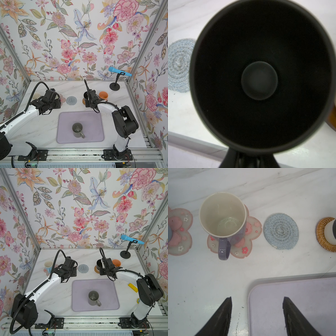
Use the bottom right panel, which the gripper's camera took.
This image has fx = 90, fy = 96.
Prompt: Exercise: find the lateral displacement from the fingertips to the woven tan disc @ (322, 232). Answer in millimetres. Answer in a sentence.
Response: The left/right gap between the gripper fingers and the woven tan disc @ (322, 232) measures 202 mm right.

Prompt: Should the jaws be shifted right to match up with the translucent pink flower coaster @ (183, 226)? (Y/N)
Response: N

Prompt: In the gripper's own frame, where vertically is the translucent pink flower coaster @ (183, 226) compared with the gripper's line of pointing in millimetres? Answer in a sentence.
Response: The up/down move of the end effector in its own frame that lines it up with the translucent pink flower coaster @ (183, 226) is 27 mm up.

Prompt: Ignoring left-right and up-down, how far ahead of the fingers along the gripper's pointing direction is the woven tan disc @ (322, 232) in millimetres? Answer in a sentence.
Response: The remaining forward travel before the fingers are even with the woven tan disc @ (322, 232) is 222 mm.

